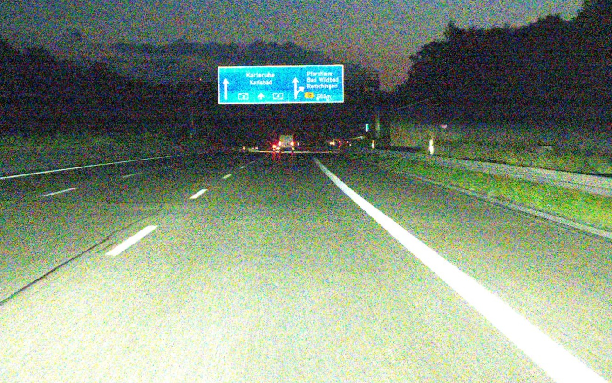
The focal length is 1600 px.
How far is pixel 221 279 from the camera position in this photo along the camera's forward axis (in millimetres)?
16536

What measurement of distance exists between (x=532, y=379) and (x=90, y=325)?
3.84 metres

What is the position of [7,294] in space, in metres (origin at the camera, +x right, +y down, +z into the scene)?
(-2.74, 0.93, 14.64)

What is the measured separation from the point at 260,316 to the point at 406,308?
1.48 m

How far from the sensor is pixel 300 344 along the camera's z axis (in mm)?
11582

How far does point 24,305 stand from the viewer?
1372 centimetres

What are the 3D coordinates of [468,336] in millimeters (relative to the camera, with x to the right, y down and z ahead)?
(1234, 1087, 12137)

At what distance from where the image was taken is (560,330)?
493 inches

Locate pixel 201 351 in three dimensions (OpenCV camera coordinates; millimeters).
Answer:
(-721, 1102, 11095)

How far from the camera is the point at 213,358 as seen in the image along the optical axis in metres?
10.8

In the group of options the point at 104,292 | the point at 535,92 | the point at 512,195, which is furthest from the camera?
the point at 535,92

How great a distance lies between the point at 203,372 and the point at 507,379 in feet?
6.30

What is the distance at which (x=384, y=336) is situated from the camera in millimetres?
12059

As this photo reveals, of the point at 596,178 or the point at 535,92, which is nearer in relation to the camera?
the point at 596,178

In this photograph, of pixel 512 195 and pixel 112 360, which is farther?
pixel 512 195

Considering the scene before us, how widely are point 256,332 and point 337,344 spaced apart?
0.89m

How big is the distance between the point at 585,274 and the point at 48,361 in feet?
28.6

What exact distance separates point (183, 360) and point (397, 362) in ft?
4.69

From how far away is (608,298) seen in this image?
49.3 feet

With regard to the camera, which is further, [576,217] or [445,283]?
[576,217]

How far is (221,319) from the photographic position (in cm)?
1299

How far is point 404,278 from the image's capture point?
55.4ft

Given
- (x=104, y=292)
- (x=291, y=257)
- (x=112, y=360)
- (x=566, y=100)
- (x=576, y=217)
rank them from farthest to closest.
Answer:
(x=566, y=100), (x=576, y=217), (x=291, y=257), (x=104, y=292), (x=112, y=360)
